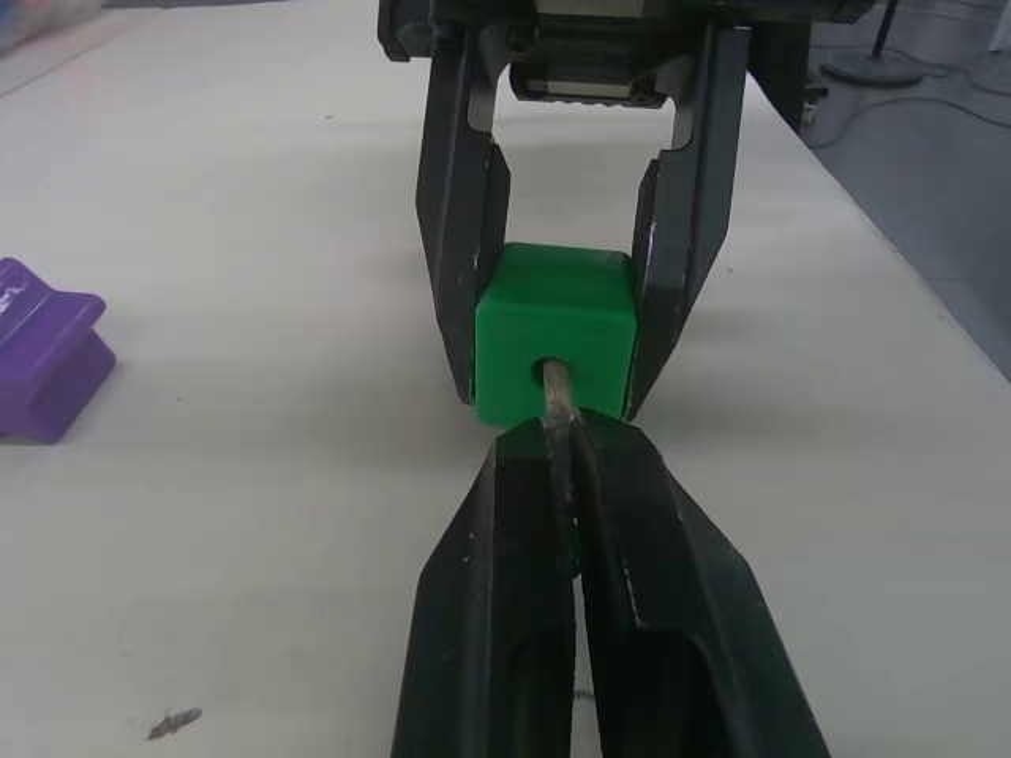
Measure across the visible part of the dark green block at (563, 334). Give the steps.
True size ≈ 2.8 cm
Edges: (476, 334), (634, 334)
Size in pixels = 634 - 476 = 158 px
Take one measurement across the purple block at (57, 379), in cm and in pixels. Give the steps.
True size ≈ 3.4 cm
Edges: (57, 291), (57, 439)
Size in pixels = 439 - 291 = 148 px
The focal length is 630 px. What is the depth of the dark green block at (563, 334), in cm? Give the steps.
Depth = focal length · true size / size in pixels = 630 · 2.8 / 158 = 11.2 cm
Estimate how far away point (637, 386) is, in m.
0.116
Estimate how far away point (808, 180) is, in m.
0.220
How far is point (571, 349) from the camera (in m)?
0.112
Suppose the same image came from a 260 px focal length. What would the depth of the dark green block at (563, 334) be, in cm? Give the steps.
Depth = focal length · true size / size in pixels = 260 · 2.8 / 158 = 4.6 cm
